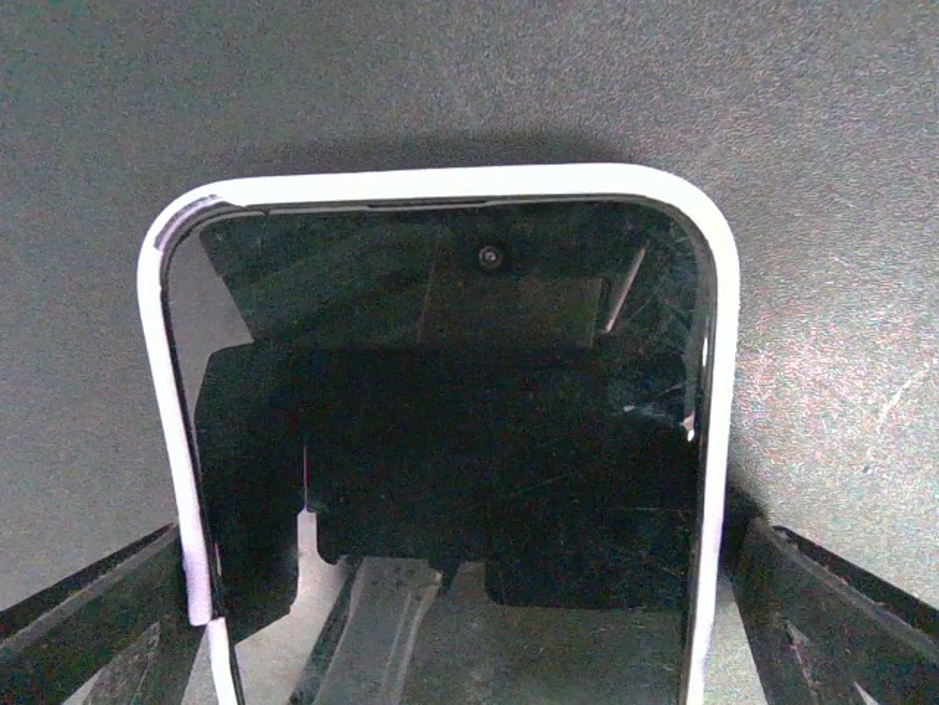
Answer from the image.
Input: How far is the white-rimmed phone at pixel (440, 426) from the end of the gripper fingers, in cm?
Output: 2.7 centimetres
